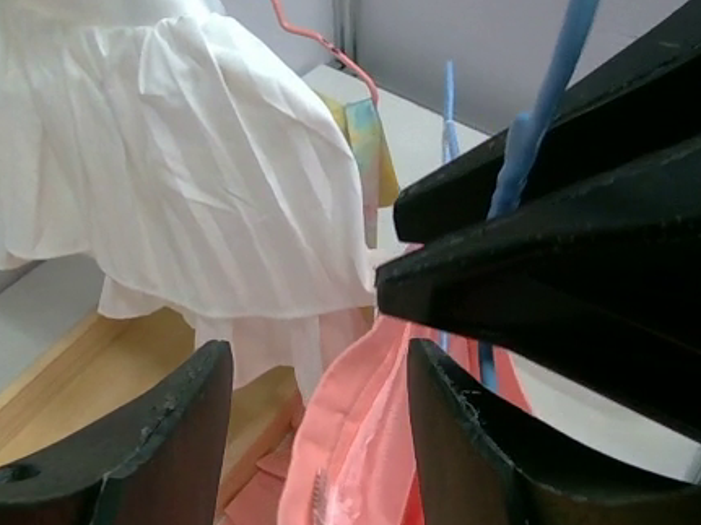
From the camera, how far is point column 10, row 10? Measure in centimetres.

35.3 cm

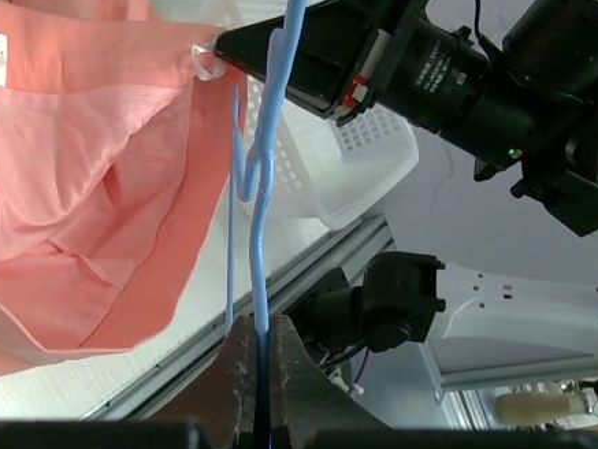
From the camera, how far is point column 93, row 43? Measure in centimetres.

32.9 cm

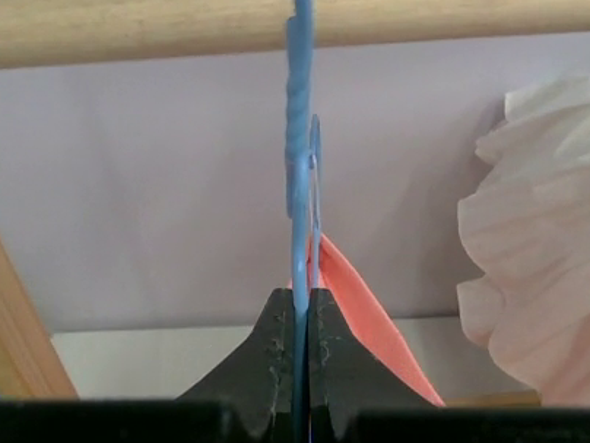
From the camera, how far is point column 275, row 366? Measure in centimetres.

9.5 cm

